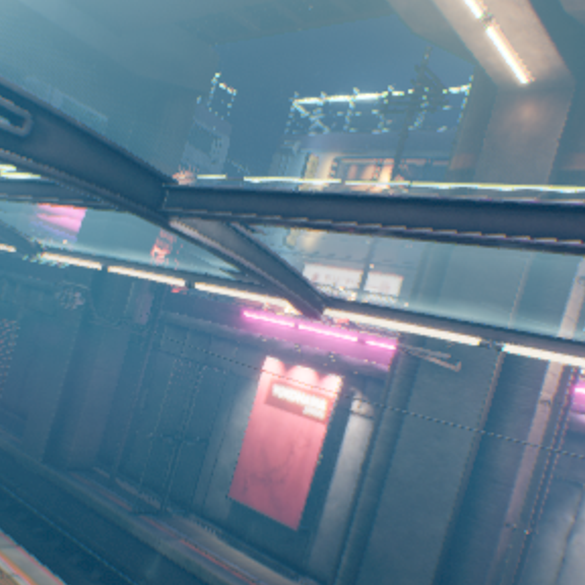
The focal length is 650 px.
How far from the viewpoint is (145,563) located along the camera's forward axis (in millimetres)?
17120

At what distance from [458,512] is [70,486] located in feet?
41.1

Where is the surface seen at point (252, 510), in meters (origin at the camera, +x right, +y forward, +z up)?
(-1.25, 19.07, -6.64)

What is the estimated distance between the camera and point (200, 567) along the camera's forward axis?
16208 millimetres

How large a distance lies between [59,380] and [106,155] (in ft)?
58.0

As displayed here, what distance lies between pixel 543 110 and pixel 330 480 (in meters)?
10.3

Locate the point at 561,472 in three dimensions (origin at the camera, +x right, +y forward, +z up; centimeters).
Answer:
(573, 1484, -400)

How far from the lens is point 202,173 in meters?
48.8

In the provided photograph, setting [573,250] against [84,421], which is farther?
[84,421]

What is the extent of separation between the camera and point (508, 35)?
12.9 meters

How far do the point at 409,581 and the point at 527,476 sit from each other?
10.6ft

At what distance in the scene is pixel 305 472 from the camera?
694 inches

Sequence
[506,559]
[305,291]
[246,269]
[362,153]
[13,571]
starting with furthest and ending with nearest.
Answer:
[362,153]
[506,559]
[13,571]
[305,291]
[246,269]

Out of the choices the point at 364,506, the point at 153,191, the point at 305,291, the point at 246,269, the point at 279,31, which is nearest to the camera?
the point at 153,191

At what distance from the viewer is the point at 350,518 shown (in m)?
15.3

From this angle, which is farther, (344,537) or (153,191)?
(344,537)

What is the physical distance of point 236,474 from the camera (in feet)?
62.0

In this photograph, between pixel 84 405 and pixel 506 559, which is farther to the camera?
pixel 84 405

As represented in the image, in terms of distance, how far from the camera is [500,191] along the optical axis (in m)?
14.4

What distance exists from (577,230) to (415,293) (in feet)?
38.9

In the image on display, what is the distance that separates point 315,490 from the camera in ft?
59.2

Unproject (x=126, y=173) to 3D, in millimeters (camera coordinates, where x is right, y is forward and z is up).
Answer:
(-1556, 5975, 1075)

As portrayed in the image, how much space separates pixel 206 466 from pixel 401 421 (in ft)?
27.1
